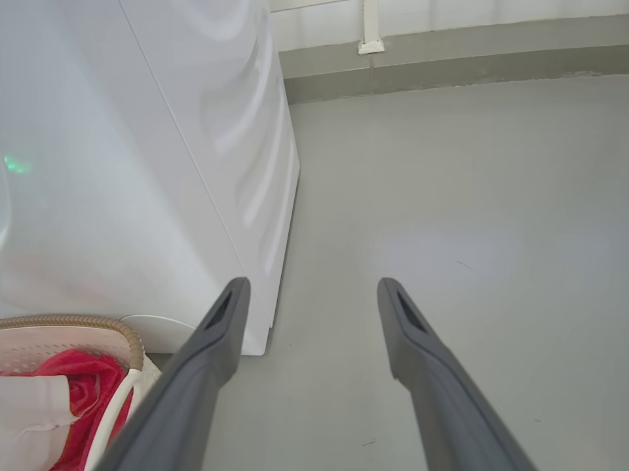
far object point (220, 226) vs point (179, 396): Point (220, 226)
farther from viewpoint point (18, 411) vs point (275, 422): Point (275, 422)
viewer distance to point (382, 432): 365 mm
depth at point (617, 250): 500 mm
